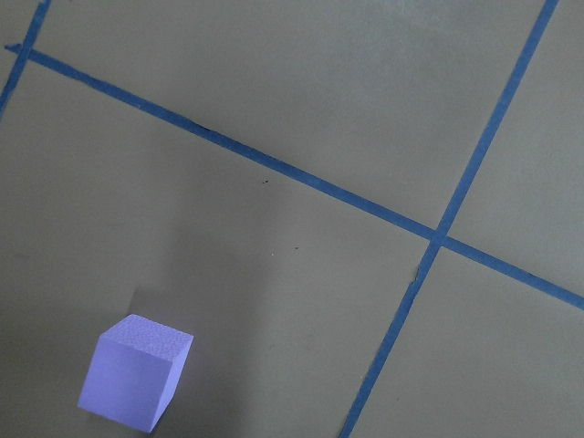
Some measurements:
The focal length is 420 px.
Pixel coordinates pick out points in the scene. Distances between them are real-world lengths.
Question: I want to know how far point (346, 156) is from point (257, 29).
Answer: 5.3 inches

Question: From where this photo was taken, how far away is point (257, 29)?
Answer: 14.4 inches

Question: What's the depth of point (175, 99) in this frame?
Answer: 14.5 inches

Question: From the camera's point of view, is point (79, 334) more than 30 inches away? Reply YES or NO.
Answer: NO

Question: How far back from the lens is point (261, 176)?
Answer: 14.6 inches

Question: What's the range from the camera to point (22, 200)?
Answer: 14.8 inches

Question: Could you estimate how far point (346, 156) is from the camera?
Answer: 14.5 inches

